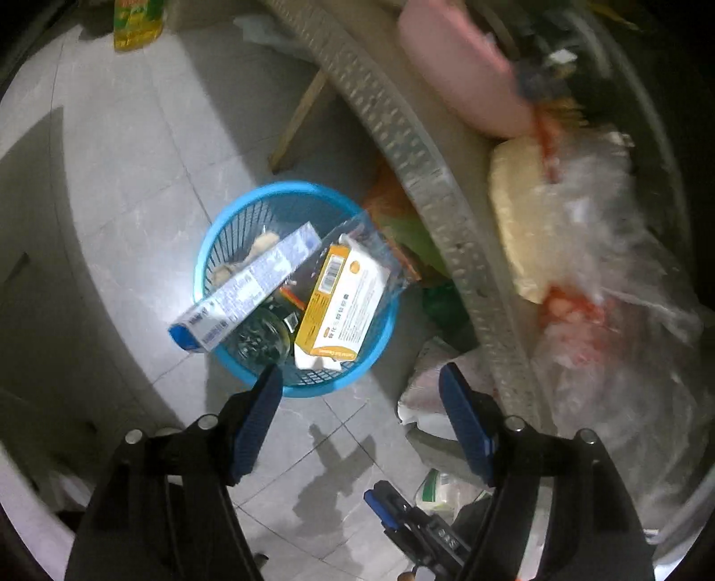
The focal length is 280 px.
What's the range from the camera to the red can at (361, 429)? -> Not in this picture.
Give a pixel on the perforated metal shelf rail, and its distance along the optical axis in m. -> (402, 133), 0.224 m
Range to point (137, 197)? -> 0.364 m.
